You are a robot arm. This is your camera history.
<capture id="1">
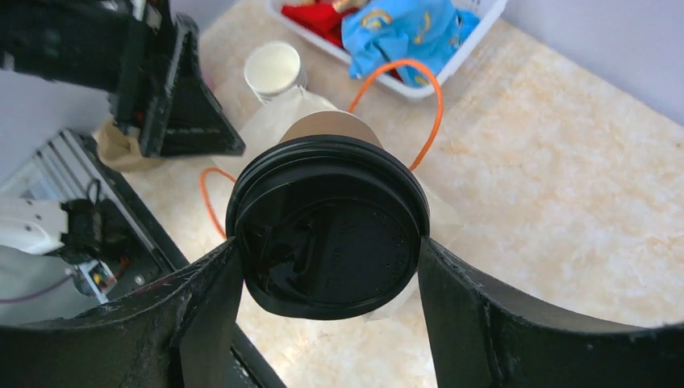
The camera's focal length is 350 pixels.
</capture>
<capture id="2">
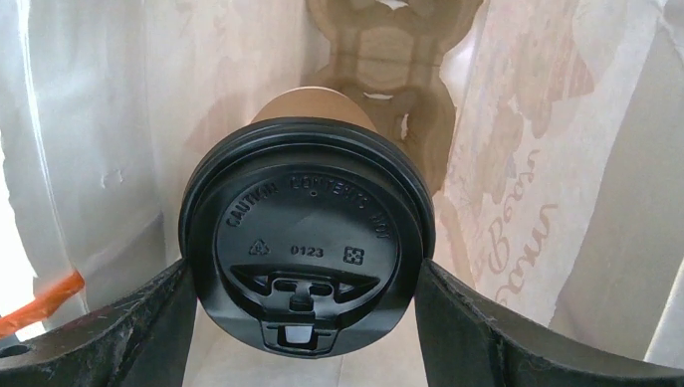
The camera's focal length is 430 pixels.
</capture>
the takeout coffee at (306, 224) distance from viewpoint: 13.1cm
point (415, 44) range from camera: 22.1cm
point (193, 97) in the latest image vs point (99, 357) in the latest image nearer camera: point (99, 357) in the latest image
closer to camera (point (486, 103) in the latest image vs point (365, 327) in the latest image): point (365, 327) in the latest image
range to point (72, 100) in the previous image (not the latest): 71.0cm
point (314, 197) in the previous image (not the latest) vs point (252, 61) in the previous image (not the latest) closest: point (314, 197) in the previous image (not the latest)
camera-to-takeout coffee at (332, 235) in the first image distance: 13.9cm
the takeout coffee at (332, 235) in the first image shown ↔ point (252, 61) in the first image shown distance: 47.4cm
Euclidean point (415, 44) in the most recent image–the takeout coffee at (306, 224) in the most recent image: 13.3cm
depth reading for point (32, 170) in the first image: 71.2cm
